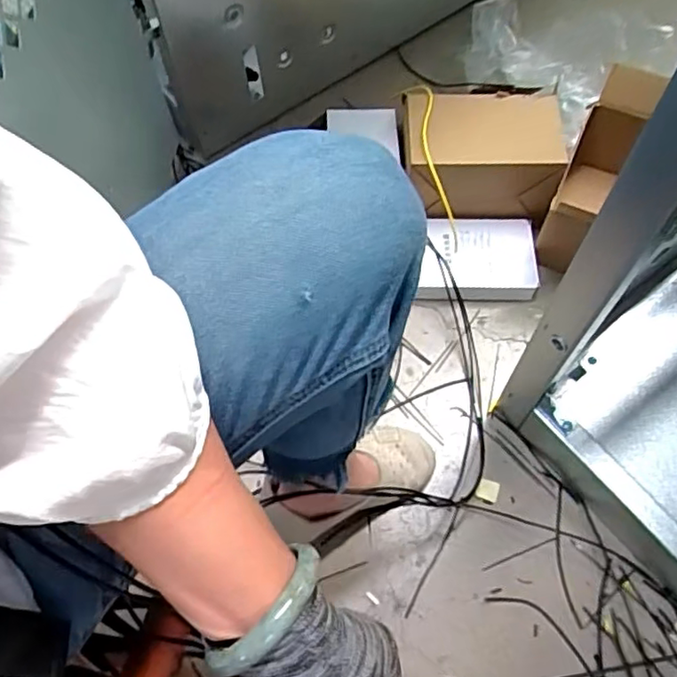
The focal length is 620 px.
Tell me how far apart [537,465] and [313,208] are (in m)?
0.561

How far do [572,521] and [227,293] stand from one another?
56.6 centimetres

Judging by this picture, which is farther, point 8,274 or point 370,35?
point 370,35

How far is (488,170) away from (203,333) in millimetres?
595

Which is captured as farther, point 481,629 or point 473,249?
point 473,249

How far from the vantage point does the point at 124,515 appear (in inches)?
10.38

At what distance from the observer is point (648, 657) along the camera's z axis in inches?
25.40

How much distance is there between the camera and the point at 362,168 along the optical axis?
30.2 cm

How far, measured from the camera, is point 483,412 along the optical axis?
2.529 feet

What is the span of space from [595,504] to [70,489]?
0.627 metres

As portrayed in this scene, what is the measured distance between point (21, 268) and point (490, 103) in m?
0.742

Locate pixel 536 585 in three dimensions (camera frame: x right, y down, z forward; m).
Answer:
(0.216, 0.271, 0.682)

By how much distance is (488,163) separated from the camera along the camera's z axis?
30.97 inches

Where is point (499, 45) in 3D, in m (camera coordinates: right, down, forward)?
(0.252, -0.458, 0.974)

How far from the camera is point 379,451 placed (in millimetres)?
716

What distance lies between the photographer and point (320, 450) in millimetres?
450

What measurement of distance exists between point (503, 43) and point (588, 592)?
0.791 meters

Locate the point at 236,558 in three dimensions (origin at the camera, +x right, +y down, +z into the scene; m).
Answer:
(-0.046, 0.100, 0.283)

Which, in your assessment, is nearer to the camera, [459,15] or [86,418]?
[86,418]

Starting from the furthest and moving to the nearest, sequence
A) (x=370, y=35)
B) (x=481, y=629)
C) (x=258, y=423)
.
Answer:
(x=370, y=35) → (x=481, y=629) → (x=258, y=423)

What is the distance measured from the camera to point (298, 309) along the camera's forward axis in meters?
0.295

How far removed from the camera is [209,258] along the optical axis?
0.296m

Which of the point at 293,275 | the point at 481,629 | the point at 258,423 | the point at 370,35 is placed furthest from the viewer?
the point at 370,35
